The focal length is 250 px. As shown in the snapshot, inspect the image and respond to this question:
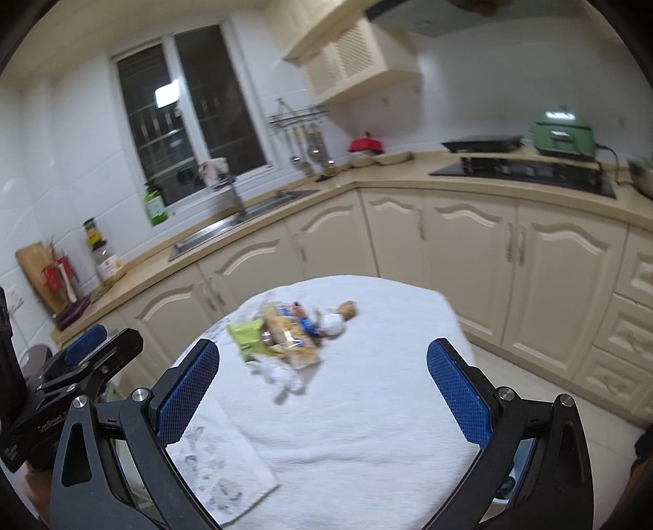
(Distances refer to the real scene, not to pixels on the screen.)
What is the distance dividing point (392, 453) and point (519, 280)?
2.621ft

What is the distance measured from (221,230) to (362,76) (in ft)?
3.651

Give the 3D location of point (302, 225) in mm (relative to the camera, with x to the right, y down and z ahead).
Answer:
(-80, -192, 1135)

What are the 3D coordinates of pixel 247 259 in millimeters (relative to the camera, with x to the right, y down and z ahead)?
(-308, -36, 1043)

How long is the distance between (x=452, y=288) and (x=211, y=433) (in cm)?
104.4

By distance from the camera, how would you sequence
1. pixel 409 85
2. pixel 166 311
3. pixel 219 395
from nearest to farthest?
pixel 219 395, pixel 166 311, pixel 409 85

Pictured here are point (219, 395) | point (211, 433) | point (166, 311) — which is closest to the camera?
point (211, 433)

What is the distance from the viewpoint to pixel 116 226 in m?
1.133

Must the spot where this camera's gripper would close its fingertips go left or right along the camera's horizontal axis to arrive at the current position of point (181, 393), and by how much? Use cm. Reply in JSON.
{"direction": "left", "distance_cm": 4.9}

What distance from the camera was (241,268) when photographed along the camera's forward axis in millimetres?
1039

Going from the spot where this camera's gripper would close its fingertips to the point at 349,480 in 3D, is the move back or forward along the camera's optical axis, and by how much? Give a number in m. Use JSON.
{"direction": "forward", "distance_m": 0.064}

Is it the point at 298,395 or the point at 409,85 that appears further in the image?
the point at 409,85

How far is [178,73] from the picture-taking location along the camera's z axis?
3.603ft

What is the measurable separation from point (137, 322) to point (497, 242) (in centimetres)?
143.2

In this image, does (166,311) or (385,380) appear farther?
(166,311)

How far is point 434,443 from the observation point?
19.9cm

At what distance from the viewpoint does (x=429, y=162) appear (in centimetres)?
118.2

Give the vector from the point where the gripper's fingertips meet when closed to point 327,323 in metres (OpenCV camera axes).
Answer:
(0.011, 0.055, 0.275)

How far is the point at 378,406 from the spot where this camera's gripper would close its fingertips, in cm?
20.8

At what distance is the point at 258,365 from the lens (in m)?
0.390

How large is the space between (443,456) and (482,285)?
851 mm

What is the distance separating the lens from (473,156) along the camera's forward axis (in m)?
0.726

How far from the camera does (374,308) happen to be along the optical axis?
1.453 feet

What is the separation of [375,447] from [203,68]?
201.9cm

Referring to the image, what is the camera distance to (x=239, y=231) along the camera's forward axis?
0.992 metres

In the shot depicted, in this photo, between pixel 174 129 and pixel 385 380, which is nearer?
pixel 385 380

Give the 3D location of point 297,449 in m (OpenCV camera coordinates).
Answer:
(-0.027, 0.217, 0.243)
